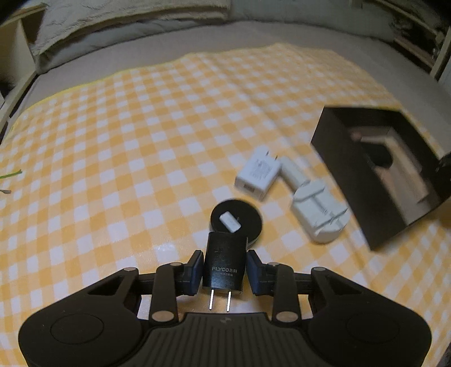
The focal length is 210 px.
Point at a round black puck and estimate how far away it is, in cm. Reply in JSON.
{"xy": [236, 219], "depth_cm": 18.4}
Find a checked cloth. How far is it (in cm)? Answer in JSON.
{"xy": [112, 141], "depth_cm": 24.6}
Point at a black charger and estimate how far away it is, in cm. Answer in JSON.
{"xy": [224, 264], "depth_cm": 13.2}
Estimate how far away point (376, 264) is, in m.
0.183
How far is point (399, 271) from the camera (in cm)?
17.7
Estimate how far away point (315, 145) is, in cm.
26.2
